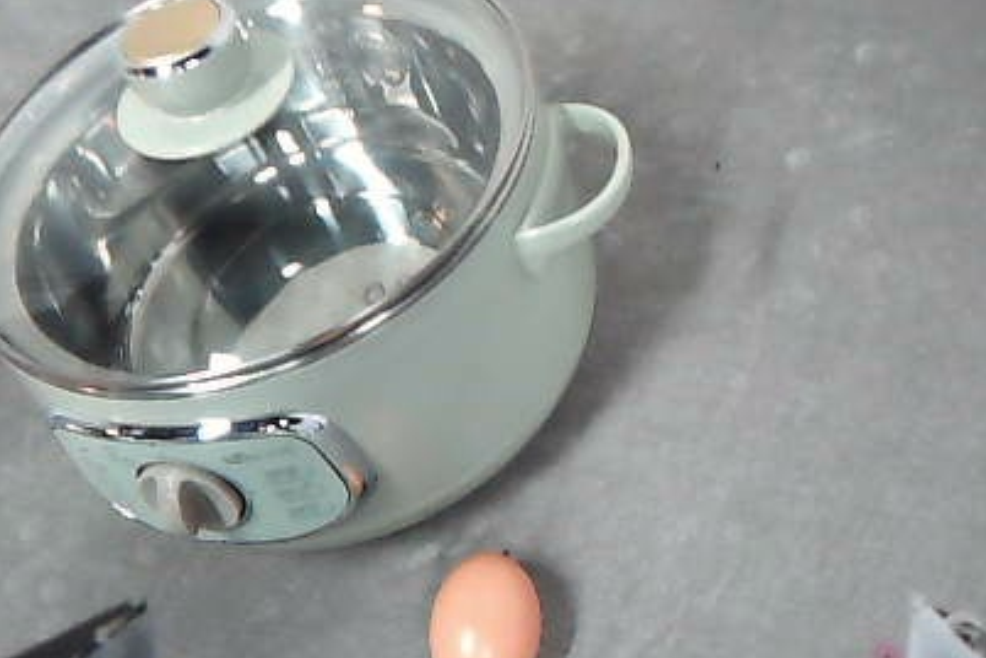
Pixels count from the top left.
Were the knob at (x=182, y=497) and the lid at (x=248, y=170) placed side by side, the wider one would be the lid.
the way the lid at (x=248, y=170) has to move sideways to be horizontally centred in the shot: right.
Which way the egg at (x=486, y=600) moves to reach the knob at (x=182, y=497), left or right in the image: left.
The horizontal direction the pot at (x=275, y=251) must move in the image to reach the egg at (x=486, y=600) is right.
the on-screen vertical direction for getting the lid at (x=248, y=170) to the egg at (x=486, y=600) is down
